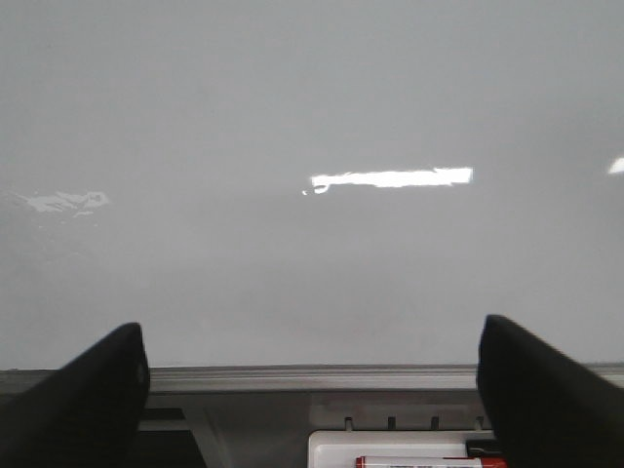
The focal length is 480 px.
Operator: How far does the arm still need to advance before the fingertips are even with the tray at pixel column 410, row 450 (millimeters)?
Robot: 249 mm
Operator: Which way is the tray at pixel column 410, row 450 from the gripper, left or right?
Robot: Right
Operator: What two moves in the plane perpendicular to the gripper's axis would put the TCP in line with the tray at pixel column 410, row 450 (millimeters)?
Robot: Right: 92 mm, then down: 288 mm
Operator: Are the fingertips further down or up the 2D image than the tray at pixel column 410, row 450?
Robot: Up
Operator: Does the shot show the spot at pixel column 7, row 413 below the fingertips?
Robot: Yes
